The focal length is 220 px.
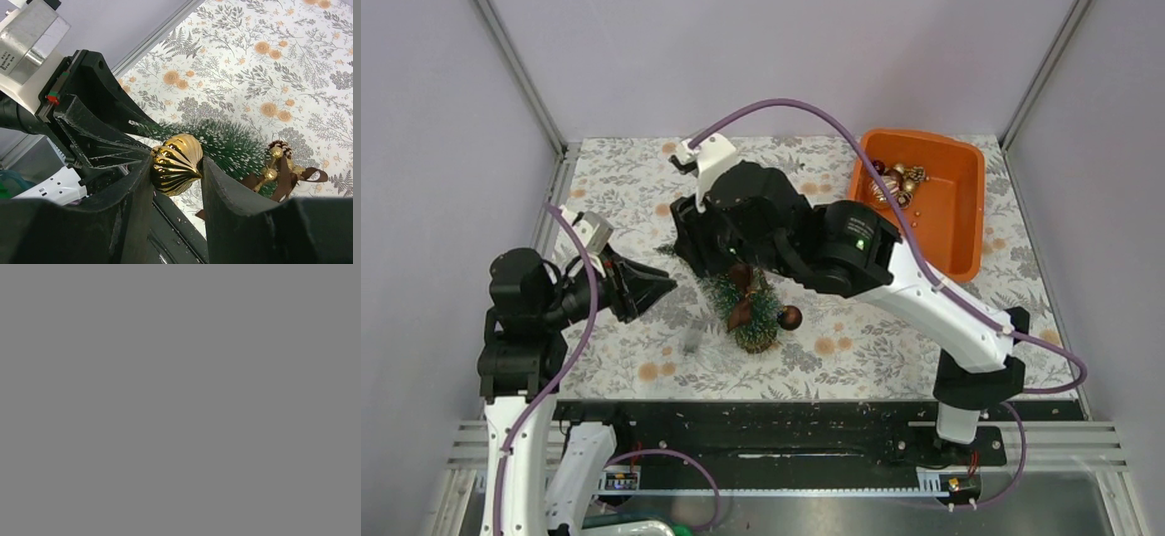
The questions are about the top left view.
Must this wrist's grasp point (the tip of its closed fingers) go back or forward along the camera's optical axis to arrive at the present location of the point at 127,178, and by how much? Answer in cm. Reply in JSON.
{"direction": "back", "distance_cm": 4.9}

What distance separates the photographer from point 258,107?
0.55m

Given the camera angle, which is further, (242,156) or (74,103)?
(242,156)

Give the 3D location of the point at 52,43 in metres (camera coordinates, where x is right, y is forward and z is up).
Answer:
(-0.085, 0.143, 0.061)

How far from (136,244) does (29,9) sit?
0.14 m

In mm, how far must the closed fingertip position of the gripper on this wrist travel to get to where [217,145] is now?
55

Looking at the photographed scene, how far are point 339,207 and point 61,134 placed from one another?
0.21 m

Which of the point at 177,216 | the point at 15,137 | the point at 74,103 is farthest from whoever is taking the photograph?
the point at 15,137

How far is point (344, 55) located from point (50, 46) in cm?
66.7

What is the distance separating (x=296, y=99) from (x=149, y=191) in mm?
540

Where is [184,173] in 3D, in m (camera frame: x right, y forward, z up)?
(0.003, 0.134, -0.024)

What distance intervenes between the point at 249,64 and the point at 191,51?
0.567 feet

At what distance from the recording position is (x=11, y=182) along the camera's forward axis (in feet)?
1.72

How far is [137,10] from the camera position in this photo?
629 mm

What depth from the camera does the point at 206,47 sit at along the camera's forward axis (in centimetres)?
62.7

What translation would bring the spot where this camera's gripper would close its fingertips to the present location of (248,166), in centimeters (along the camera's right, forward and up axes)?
(6.8, 5.5, -1.1)

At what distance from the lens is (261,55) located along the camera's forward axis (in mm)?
589

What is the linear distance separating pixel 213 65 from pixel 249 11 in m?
0.20

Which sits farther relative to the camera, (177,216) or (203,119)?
(203,119)

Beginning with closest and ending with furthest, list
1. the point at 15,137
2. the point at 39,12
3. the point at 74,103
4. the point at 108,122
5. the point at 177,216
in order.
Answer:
1. the point at 39,12
2. the point at 74,103
3. the point at 108,122
4. the point at 177,216
5. the point at 15,137

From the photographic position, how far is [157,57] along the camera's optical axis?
65.0 centimetres

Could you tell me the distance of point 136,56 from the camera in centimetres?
68.1

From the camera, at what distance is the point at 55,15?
0.14 metres

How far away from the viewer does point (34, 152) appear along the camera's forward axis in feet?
2.12

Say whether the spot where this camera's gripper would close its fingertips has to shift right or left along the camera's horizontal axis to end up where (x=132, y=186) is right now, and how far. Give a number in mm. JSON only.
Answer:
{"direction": "left", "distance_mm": 17}

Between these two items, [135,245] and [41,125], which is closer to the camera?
[135,245]

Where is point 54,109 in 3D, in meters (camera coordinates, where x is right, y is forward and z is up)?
(-0.100, 0.173, 0.020)
